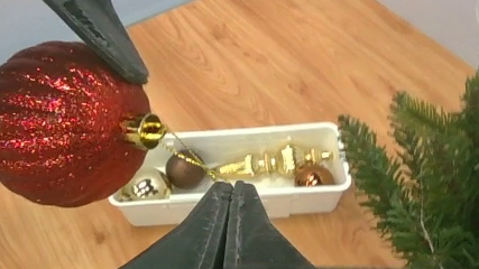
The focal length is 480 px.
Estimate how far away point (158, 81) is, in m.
0.734
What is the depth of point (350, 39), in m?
0.783
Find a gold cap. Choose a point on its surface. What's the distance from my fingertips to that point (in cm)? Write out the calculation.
Where the fingertips would meet: at (228, 194), depth ~ 14.9 cm
Gold cap: at (144, 130), depth ~ 15.2 cm
Forward = object depth - fingertip depth = 15.2 - 14.9 = 0.3 cm
Right of the fingertips ~ -2.7 cm
Down from the fingertips ~ -2.0 cm
Straight-line distance = sqrt(forward**2 + right**2 + down**2) = sqrt(0.3**2 + (-2.7)**2 + (-2.0)**2) = 3.4 cm
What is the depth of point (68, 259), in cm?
55.1
